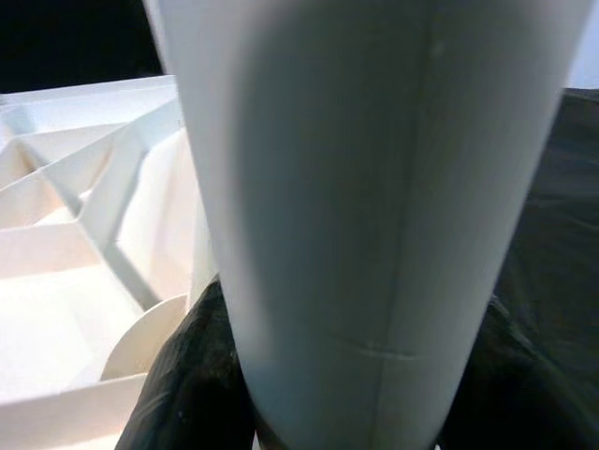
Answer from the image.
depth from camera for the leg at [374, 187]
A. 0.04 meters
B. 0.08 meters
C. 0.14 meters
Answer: A
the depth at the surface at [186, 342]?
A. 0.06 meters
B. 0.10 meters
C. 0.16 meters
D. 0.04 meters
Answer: A
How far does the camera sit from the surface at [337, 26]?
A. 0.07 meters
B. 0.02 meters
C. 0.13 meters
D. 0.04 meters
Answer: D
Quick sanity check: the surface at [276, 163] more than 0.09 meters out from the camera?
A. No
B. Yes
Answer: A
